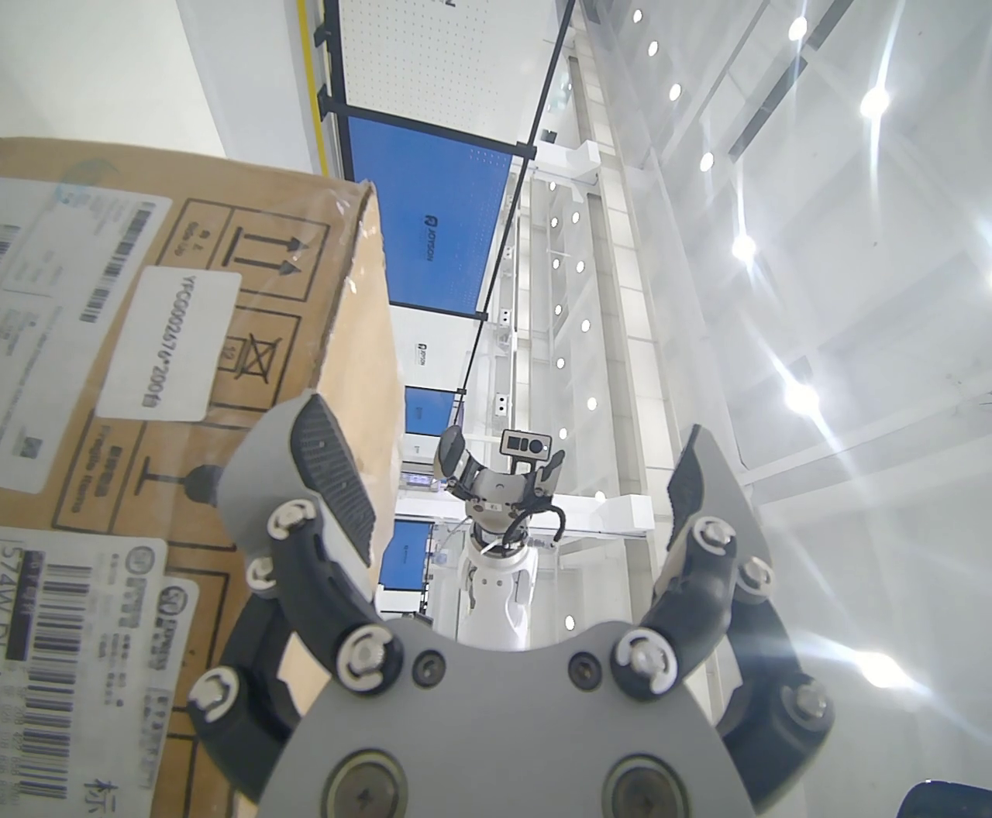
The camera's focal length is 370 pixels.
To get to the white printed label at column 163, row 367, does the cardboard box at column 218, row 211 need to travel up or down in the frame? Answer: Down
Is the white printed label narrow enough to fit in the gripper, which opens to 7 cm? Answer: Yes
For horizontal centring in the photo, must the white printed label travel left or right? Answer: Right
